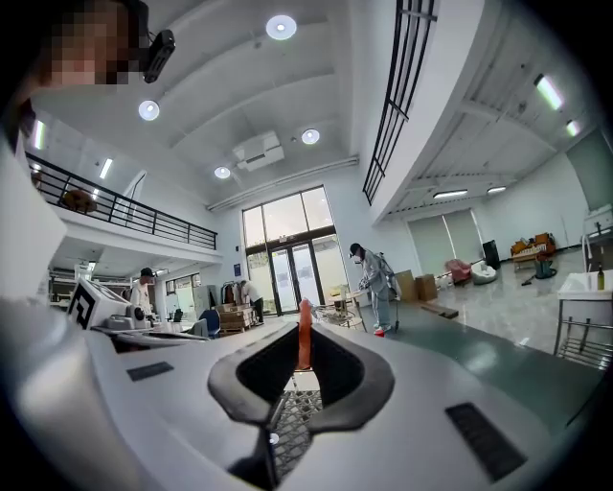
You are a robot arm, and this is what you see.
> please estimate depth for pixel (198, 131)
113.7 in or so.
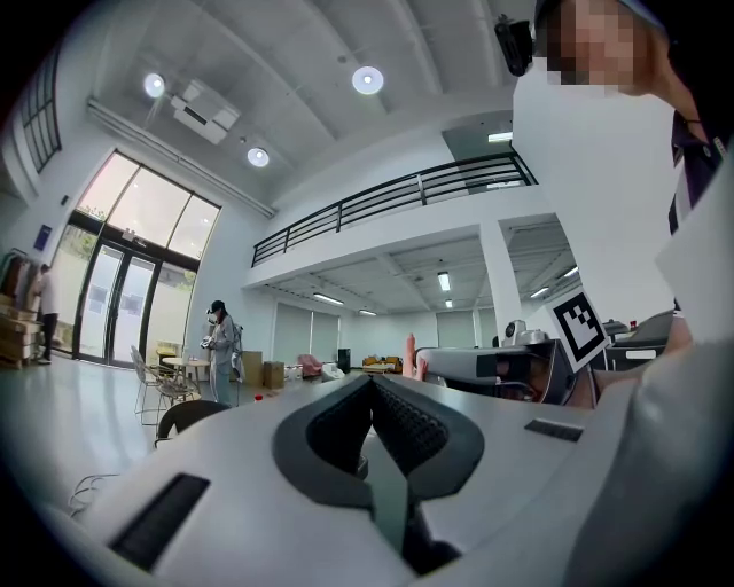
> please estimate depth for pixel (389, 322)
268.9 in or so.
